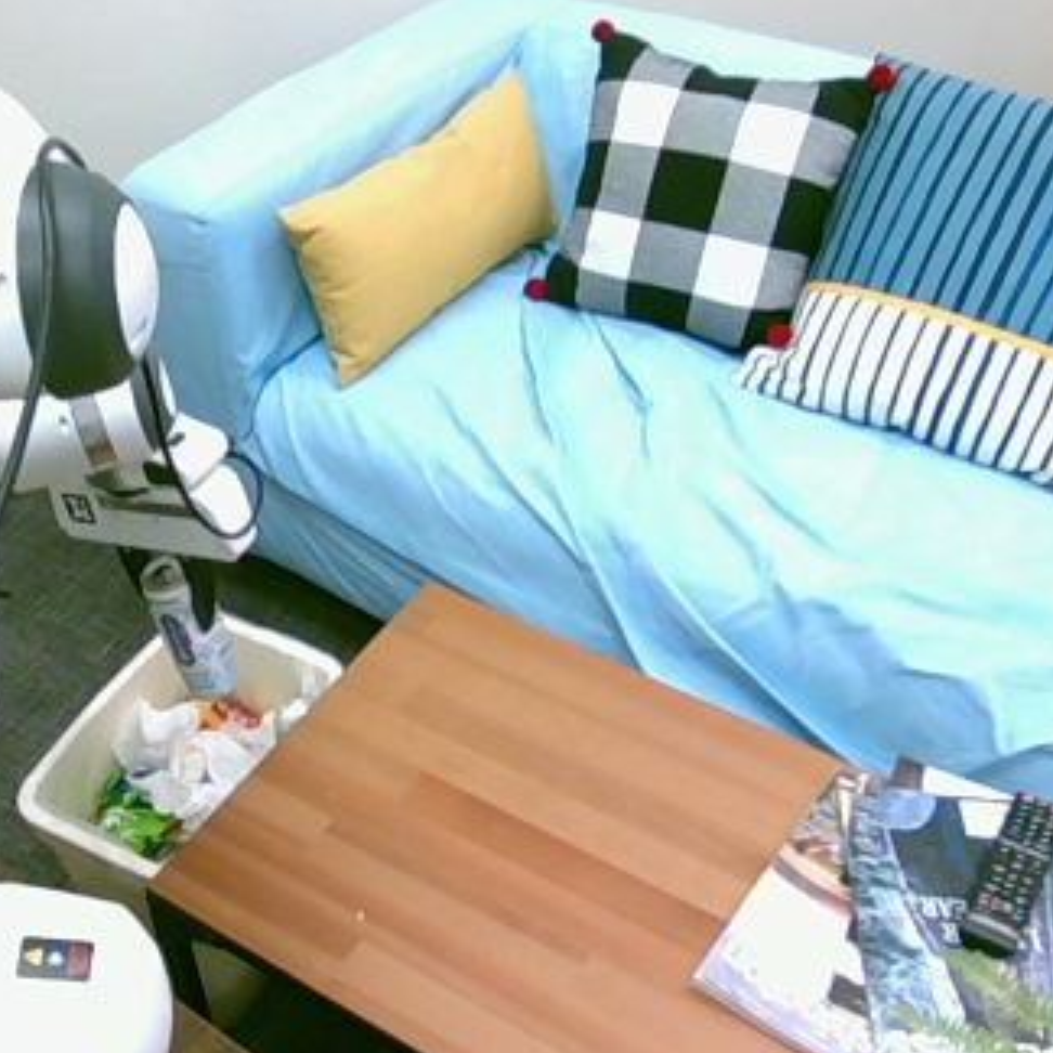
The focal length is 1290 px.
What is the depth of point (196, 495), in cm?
106.6
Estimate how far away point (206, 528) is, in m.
1.097
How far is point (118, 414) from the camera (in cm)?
94.5
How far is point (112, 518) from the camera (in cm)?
114.8
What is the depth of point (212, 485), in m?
1.076
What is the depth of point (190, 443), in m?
1.071
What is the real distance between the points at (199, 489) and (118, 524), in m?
0.119
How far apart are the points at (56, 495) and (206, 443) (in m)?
0.176
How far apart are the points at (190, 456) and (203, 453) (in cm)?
1.2
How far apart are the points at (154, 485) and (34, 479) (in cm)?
13.0
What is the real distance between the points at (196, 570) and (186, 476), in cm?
12.7
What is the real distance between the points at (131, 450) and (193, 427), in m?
0.129
